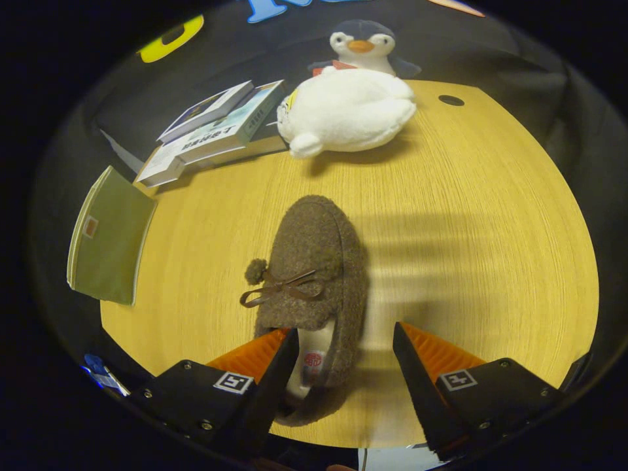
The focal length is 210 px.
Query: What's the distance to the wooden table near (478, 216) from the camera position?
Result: About 8.0 in from the camera.
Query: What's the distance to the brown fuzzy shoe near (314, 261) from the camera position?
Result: About 6.4 in from the camera.
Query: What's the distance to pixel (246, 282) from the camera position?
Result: About 9.8 in from the camera.
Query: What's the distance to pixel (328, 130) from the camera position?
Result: About 8.7 in from the camera.
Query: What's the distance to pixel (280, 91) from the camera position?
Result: About 13.8 in from the camera.
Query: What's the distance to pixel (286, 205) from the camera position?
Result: About 11.1 in from the camera.
